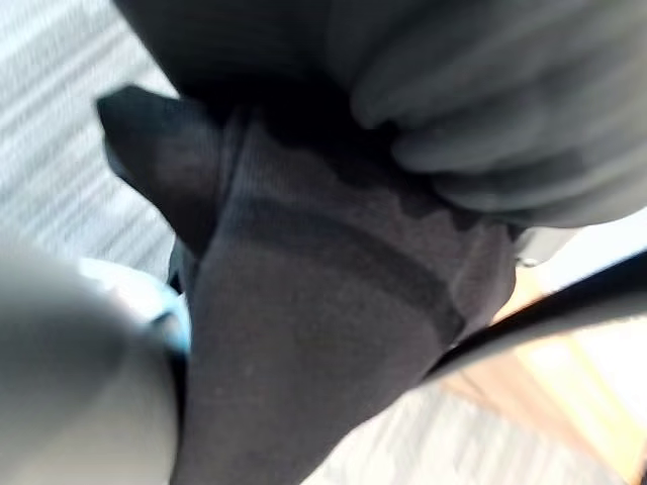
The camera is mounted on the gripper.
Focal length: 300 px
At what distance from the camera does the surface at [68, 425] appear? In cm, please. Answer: 5.2
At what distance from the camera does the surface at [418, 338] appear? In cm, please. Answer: 7.6
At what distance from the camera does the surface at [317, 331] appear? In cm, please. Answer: 7.4
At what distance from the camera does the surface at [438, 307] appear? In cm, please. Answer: 7.4
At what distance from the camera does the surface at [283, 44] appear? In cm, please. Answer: 6.1
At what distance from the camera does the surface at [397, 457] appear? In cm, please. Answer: 85.1
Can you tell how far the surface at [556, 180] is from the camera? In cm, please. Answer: 6.3
